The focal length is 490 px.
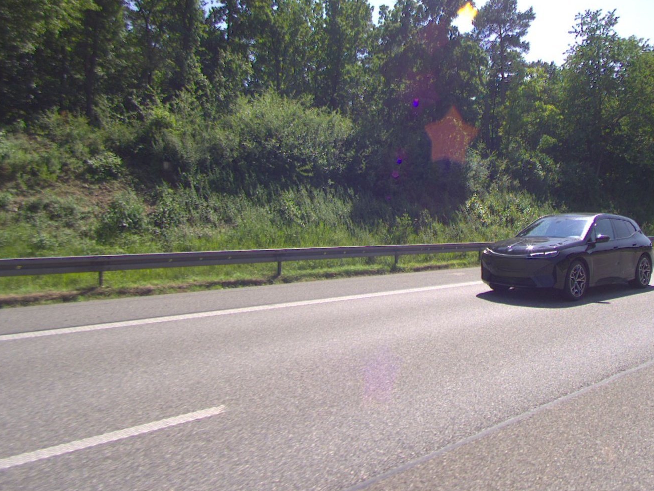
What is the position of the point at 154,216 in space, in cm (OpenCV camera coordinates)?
(-521, -87, 1572)

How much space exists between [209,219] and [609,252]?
1223cm

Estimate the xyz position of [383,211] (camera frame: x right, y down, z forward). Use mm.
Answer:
(2360, -1354, 20583)

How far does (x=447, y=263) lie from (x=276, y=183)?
747cm

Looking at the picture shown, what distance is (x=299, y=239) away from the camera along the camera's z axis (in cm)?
1705

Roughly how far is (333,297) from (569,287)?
4.45 meters

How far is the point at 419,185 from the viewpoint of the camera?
2402 cm

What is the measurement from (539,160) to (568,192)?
13.0 feet

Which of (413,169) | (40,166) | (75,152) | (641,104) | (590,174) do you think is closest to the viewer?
(40,166)

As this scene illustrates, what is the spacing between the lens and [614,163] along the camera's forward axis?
41.6m

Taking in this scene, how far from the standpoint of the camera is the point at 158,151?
715 inches

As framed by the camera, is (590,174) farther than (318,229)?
Yes

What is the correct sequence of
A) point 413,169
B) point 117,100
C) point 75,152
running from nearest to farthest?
point 75,152
point 413,169
point 117,100

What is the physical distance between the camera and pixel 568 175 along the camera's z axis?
32099mm

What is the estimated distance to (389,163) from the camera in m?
22.6

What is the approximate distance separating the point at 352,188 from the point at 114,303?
1394 cm

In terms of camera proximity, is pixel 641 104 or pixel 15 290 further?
pixel 641 104

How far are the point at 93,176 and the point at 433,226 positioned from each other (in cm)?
1307

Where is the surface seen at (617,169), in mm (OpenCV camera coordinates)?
(27159, -6799, 43507)

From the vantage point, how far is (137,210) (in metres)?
15.5

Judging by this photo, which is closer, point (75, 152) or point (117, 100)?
point (75, 152)

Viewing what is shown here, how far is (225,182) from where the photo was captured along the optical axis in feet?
60.8

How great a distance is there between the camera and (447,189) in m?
25.8
